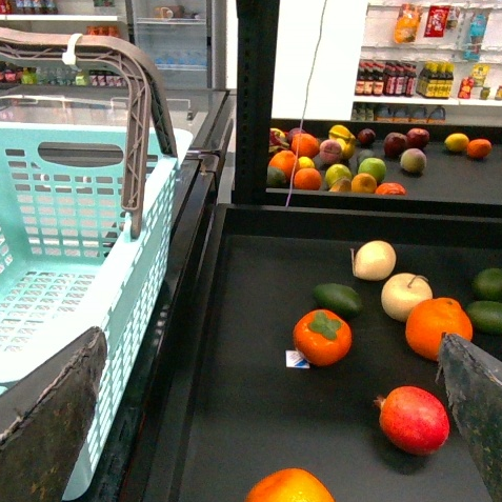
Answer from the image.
Operator: The teal basket seen at [14, 240] stays put; if you carried the pomegranate there, would you move it right or left across the image?
A. right
B. left
Robot: B.
Operator: Is the pomegranate narrow enough to fit between fingers with a 50 mm opening?
A. Yes
B. No
Robot: B.
Operator: The persimmon is the destination. Which way should the pomegranate be pushed: left or right?
A. left
B. right
Robot: A.
Operator: Toward the pomegranate, does the persimmon need to move up or down in the image?
A. up
B. down
Robot: B.
Operator: To reach the teal basket seen at [14, 240] in this image, which way should the persimmon go vertically?
A. up
B. down
Robot: A.
